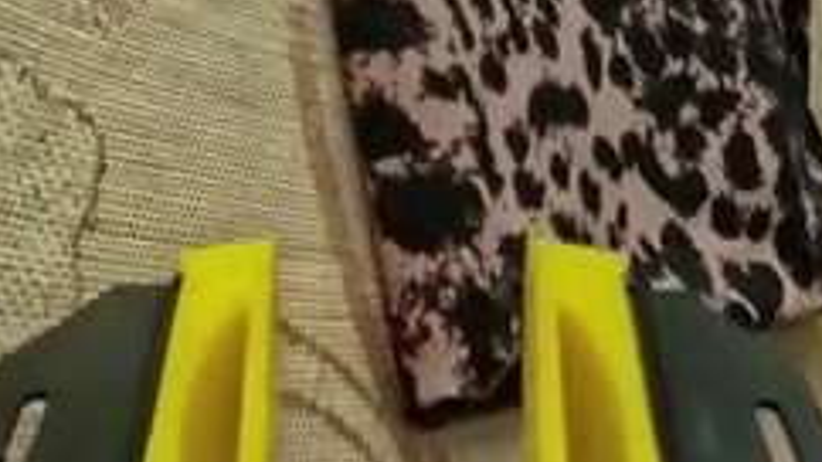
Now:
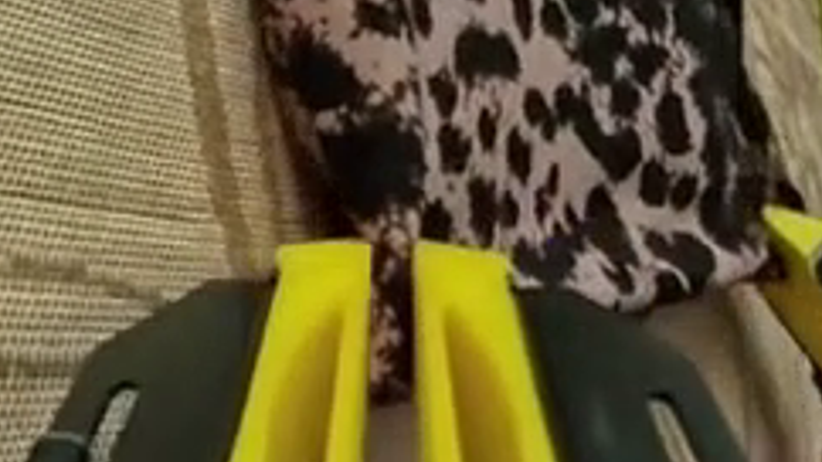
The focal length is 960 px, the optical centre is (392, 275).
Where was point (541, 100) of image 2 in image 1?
[608, 146]
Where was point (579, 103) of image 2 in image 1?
[643, 148]
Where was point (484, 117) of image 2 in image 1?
[555, 162]
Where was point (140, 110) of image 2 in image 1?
[265, 171]
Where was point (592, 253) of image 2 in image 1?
[670, 280]
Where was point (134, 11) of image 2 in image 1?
[257, 89]
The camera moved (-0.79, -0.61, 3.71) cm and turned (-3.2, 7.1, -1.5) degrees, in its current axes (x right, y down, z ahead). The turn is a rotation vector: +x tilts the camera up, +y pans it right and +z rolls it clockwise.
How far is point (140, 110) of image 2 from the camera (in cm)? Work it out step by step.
Match in image 1: (265, 171)
Lens distortion: small
Without the rotation = (265, 171) rotated by (3.2, -7.1, 1.5) degrees = (143, 108)
Shift in x = 143 - 140 = 3 px, too small to triangulate
Depth by eye ~ 18.4 cm
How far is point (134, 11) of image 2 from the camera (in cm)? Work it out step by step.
Match in image 1: (257, 89)
Lens distortion: too large to triangulate
Depth by eye ~ 18.6 cm
